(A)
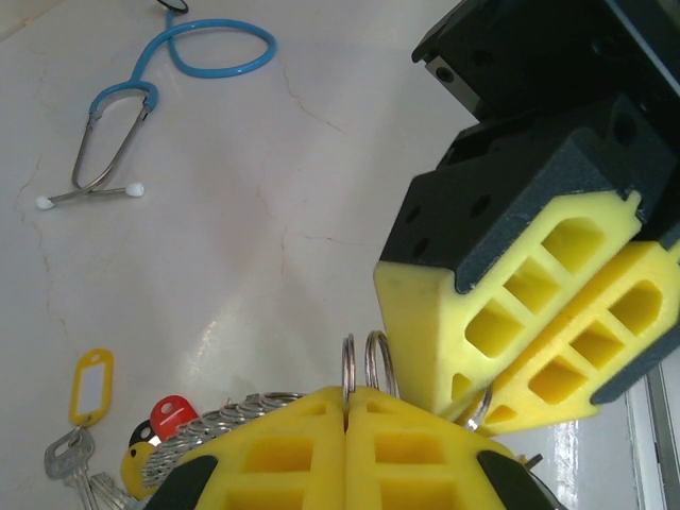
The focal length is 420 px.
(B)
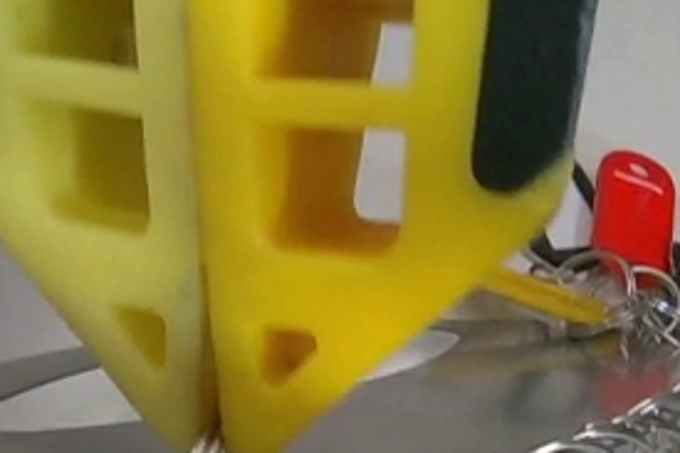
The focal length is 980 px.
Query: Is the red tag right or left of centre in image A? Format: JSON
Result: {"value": "left"}
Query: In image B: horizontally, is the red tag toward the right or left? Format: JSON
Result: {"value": "right"}
